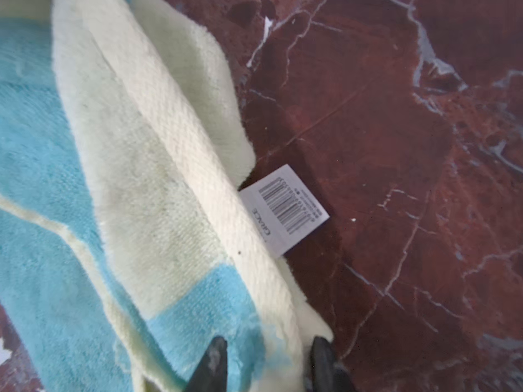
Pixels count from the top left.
What is the projected distance from the fingertips to the barcode tag at pixel (x=288, y=213) along the approach direction? No need to be exact.
Roughly 49 millimetres ahead of the tips.
How far would the fingers have to move in a straight line to touch the towel at pixel (x=57, y=115)? No need to be exact.
105 millimetres, roughly.
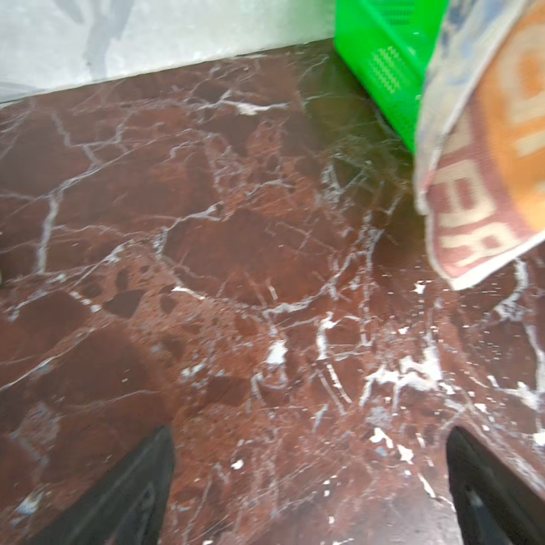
What is the projected distance from the fingertips to the green basket at pixel (x=386, y=31) along the approach direction? No need to be exact.
Roughly 354 millimetres ahead of the tips.
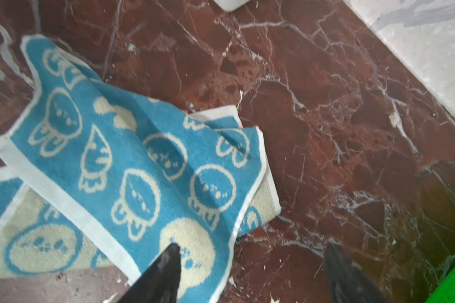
What is the projected distance from the fingertips to the blue rabbit towel at pixel (x=152, y=180) along the approach direction? No need to be exact.
Roughly 91 millimetres ahead of the tips.
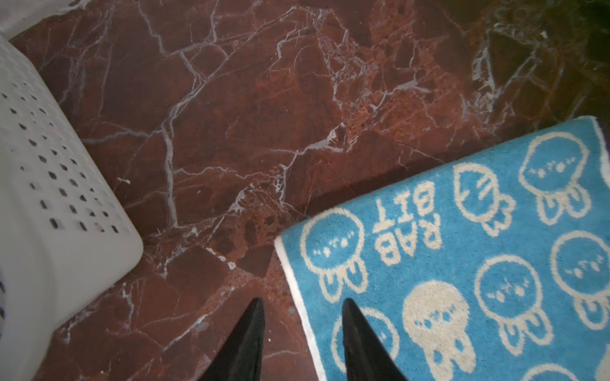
What is the projected distance from the fingertips to the white basket at pixel (x=71, y=240) along the approach direction? No need to be exact.
Roughly 22 millimetres ahead of the tips.
